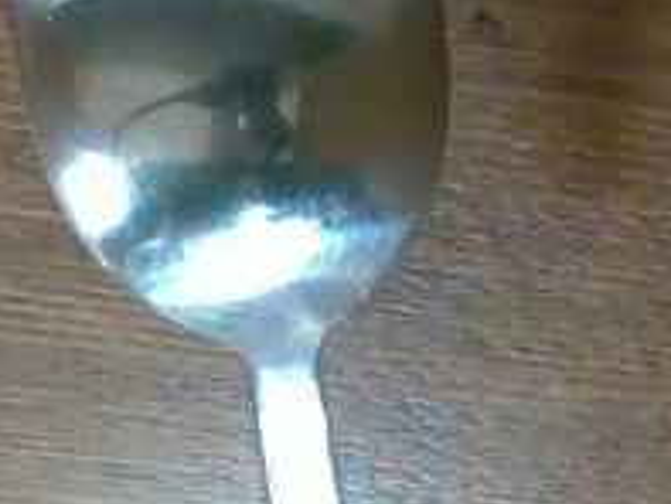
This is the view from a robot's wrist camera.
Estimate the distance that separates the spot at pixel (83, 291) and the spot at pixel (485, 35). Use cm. 5.4
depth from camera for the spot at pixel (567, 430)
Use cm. 14.0
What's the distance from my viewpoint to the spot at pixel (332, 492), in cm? 13.7
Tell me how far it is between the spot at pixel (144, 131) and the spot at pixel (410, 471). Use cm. 5.9
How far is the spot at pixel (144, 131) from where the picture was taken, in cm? 10.4
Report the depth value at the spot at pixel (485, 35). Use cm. 12.5
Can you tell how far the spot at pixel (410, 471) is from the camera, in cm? 13.9
